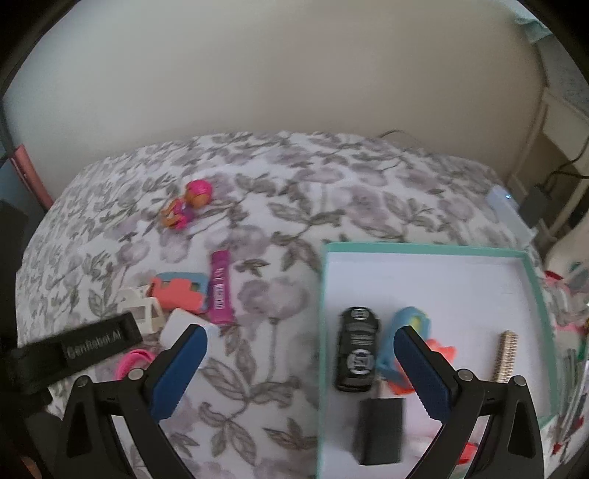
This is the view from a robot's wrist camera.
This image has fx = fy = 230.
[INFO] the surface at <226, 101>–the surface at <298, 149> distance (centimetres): 22.3
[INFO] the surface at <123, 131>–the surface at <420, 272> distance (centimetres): 79.3
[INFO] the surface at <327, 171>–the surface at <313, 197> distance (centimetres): 6.7
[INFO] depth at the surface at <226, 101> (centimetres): 38.9
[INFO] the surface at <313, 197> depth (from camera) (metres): 0.288
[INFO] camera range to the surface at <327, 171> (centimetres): 32.2
